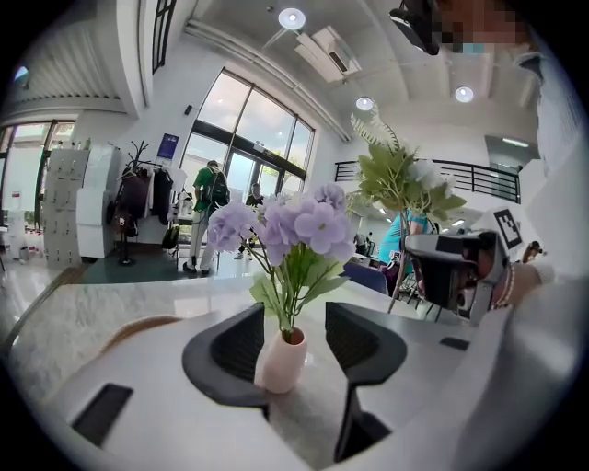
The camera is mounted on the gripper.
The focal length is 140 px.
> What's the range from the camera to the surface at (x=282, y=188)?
approx. 3.86 m
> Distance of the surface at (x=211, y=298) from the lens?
approx. 0.36 m
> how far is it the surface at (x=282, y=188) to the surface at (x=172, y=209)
approx. 2.77 m
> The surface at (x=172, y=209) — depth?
approx. 1.86 m
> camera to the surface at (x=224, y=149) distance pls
approx. 2.60 m
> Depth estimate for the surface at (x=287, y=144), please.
approx. 3.61 m
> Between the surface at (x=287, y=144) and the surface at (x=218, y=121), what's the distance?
approx. 1.96 m
